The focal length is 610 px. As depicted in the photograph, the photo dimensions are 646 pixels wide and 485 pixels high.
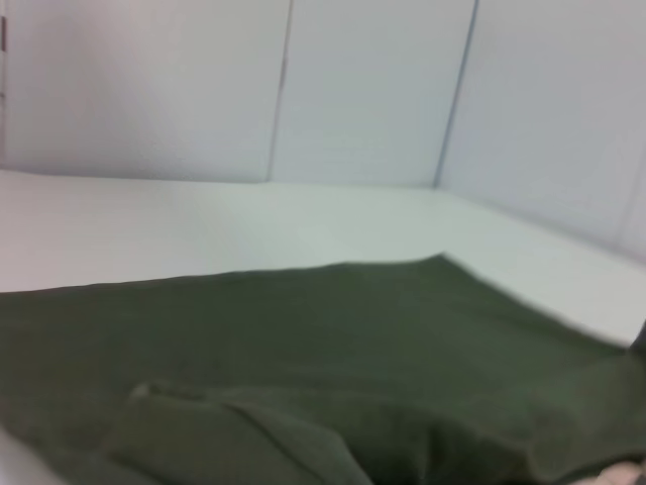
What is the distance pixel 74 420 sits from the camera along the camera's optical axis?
1.082 feet

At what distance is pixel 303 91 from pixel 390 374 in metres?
0.674

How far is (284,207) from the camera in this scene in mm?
898

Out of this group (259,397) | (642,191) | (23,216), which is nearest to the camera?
(259,397)

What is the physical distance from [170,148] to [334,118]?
11.74 inches

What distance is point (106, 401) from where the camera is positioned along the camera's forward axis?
35.2 cm

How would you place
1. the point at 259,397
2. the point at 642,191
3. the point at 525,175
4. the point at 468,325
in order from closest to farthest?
the point at 259,397
the point at 468,325
the point at 642,191
the point at 525,175

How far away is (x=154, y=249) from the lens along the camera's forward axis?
62.8 centimetres

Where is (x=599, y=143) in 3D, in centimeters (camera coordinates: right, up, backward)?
(44.6, 16.2, -97.9)

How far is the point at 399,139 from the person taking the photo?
117.2 cm

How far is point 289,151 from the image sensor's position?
104.2 centimetres

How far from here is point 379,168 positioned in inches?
45.93

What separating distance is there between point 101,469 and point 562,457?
0.269m

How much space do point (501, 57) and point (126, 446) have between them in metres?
1.016

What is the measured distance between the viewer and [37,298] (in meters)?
0.464

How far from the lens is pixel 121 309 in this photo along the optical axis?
1.548 feet

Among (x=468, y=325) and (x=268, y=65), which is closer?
(x=468, y=325)

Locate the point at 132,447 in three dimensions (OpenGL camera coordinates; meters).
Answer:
(-0.093, -0.102, -0.316)

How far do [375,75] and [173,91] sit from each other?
37.3cm

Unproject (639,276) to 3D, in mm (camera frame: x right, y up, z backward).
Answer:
(469, -43, -901)

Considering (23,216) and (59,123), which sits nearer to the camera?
(23,216)

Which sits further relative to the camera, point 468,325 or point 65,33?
point 65,33

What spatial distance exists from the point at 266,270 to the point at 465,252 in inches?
13.48
